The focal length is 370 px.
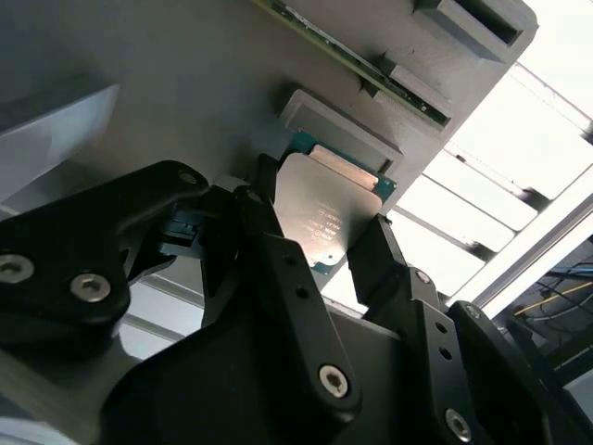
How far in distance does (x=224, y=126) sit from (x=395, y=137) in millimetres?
79

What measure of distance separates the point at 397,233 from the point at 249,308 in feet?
0.47

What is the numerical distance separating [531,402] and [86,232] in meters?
0.10

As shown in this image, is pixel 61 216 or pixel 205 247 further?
pixel 205 247

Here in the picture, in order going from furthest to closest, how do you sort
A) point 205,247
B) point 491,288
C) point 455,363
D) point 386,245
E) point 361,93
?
1. point 491,288
2. point 361,93
3. point 386,245
4. point 205,247
5. point 455,363

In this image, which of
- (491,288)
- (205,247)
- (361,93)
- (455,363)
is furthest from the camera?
(491,288)

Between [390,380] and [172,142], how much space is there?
14.3 cm

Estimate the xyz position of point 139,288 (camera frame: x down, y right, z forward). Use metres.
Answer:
(0.043, -0.097, 0.228)

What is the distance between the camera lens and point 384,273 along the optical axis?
12.7cm

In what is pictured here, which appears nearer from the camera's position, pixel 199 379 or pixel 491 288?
pixel 199 379

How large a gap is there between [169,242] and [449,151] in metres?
0.14

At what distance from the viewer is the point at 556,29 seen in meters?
0.15

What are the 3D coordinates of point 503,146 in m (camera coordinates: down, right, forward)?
(-0.037, 0.104, 0.181)

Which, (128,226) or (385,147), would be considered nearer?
(128,226)

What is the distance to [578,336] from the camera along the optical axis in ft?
4.42

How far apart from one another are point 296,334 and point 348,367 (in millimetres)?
11

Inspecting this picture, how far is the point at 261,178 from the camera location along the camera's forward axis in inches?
5.05

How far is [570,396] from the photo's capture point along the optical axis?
1053 millimetres

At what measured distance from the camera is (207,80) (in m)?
0.16

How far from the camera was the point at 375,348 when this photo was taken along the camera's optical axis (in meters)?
0.08

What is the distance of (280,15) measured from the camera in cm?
13.0

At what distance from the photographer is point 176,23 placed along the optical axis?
0.487 ft

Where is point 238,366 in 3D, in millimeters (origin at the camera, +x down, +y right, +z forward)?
(26, -10, 66)
